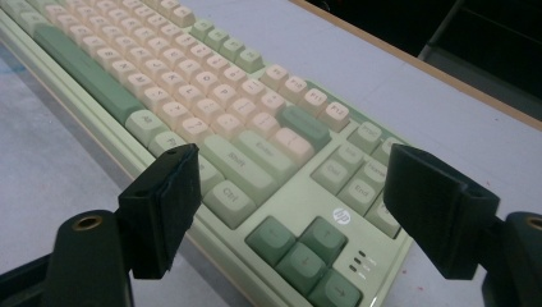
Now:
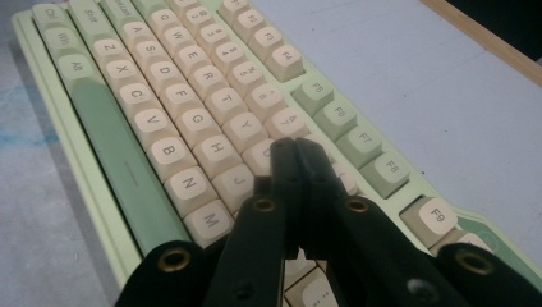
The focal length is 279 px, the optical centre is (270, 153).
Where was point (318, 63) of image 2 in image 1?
hidden
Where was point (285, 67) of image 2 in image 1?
[183, 17]
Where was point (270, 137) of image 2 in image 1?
[174, 47]
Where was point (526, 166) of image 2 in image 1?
[357, 78]
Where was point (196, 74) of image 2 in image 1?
[122, 22]
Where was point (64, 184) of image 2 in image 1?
[33, 91]
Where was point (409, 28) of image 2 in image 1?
[281, 15]
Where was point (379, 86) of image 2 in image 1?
[258, 43]
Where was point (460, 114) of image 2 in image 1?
[315, 56]
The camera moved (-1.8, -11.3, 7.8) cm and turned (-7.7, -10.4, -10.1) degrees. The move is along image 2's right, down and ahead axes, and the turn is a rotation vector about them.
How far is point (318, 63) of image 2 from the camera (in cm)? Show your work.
In image 1: hidden, so can't triangulate
Depth ≈ 22.6 cm
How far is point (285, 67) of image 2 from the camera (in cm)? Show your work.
In image 1: (183, 17)
Lens distortion: small
With the camera's turn undone = (183, 17) rotated by (7.7, 10.4, 10.1) degrees = (261, -37)
Disparity in y = -37 - 67 = -104 px
Pixels from centre = -37 - 153 = -190 px
Depth = (focal length * move down - pixels from centre * move ahead) / disparity = (279 * (-11.3) - (-190) * 7.8) / (-104) = (-3152.7 - (-1482)) / (-104) = -1670.7 / (-104) = 16.1 cm
